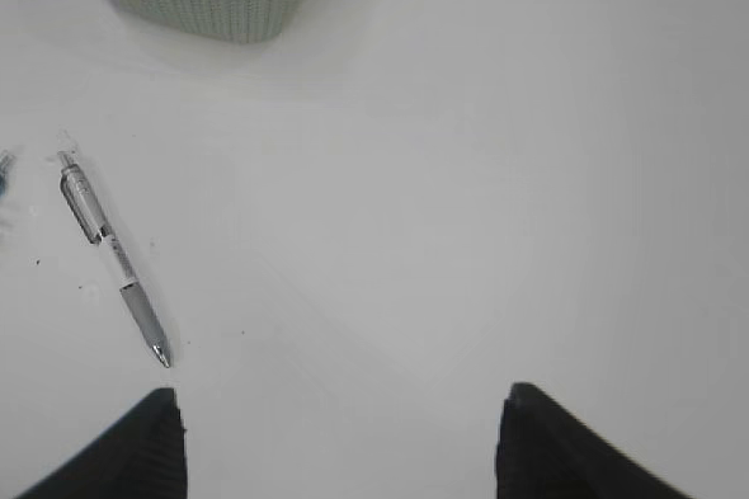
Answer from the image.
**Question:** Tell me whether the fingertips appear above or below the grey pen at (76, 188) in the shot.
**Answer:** below

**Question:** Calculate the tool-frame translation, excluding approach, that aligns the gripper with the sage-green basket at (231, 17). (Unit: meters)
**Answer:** 0.06 m to the left, then 0.06 m up

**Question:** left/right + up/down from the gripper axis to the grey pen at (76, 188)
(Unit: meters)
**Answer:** 0.16 m to the left, then 0.04 m down

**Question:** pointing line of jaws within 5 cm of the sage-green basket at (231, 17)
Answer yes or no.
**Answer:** no

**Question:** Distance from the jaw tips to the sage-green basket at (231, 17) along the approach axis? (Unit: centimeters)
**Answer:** about 31 cm

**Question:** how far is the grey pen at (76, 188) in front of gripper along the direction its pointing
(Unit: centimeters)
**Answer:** about 28 cm

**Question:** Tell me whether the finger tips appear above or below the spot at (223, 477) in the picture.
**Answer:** above

